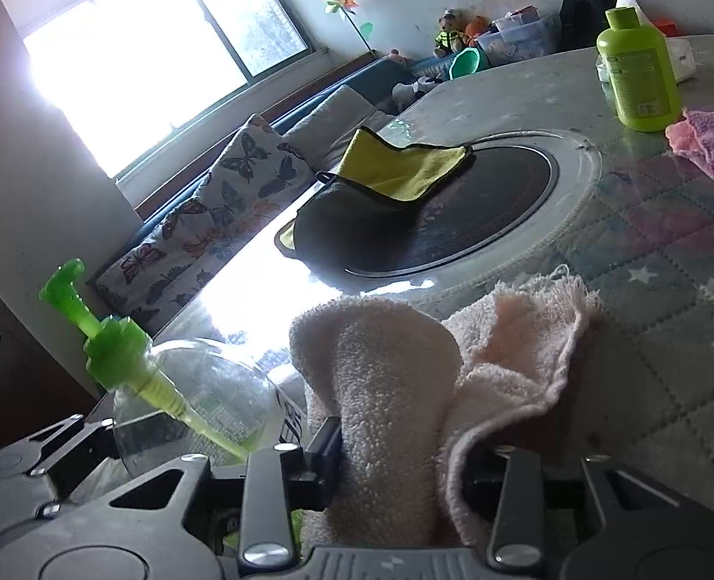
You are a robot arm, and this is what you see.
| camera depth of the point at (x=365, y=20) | 261 cm |
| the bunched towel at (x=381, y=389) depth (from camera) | 12 cm |
